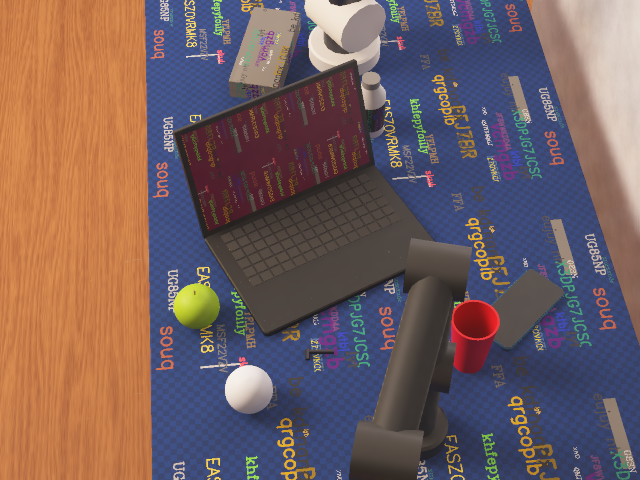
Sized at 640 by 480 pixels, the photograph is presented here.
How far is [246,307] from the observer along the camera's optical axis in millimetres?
1700

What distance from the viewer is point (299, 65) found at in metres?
2.02

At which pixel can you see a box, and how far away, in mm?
[265, 53], 1988 mm

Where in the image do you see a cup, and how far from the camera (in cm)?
(473, 326), 162.1 cm

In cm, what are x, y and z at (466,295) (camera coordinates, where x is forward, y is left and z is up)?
(171.6, -22.1, -8.4)

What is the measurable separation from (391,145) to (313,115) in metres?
0.19

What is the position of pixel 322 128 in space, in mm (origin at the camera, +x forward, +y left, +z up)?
(1783, -4, 175)

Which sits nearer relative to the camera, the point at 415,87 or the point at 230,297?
the point at 230,297

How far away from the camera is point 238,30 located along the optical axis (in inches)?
81.92

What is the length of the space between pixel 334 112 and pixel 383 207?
169 millimetres

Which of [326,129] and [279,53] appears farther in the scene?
[279,53]

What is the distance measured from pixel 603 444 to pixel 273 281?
533mm

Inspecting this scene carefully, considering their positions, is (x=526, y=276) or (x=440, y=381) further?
(x=526, y=276)

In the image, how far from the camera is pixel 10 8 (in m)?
3.25

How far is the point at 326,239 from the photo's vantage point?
5.795 feet

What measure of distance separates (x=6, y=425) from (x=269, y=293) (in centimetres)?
98.3

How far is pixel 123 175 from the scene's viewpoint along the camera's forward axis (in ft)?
9.37

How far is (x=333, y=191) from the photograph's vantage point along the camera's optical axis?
1826 millimetres

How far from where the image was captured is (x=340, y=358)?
5.409 ft
